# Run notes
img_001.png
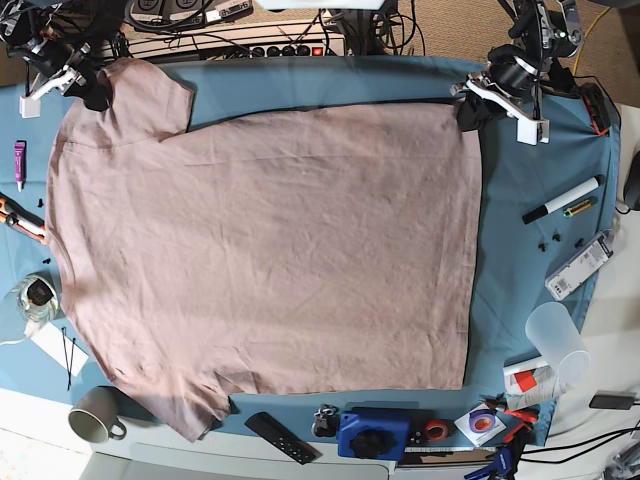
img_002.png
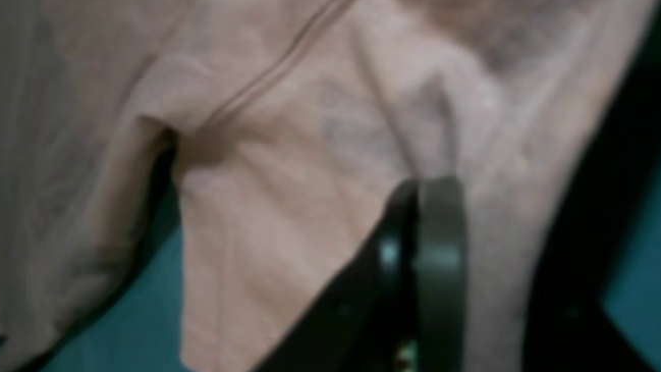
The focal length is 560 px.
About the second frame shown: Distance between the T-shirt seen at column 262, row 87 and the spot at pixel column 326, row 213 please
4.1 centimetres
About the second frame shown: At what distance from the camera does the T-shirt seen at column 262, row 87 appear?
16.9 centimetres
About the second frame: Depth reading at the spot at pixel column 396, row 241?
9.2 centimetres
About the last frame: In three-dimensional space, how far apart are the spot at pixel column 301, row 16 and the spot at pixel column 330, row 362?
10.8 centimetres
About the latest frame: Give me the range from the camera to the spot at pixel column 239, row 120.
17.7 centimetres
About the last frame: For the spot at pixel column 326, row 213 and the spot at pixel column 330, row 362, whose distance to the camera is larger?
The spot at pixel column 326, row 213
